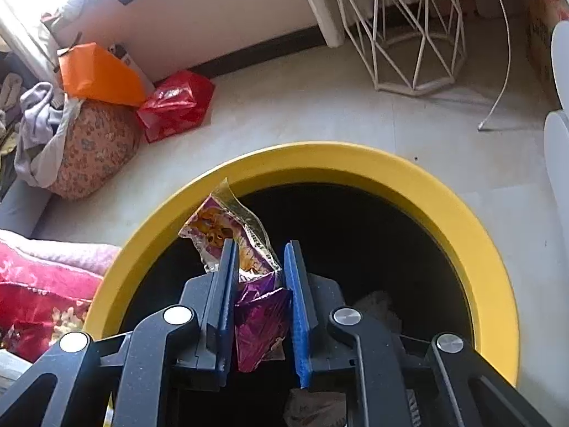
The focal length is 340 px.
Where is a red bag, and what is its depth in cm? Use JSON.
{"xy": [179, 101], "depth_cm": 138.2}
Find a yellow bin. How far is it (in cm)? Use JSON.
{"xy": [373, 221], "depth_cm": 21.2}
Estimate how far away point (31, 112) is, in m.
1.25
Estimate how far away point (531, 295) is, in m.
0.46
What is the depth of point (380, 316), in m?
0.28
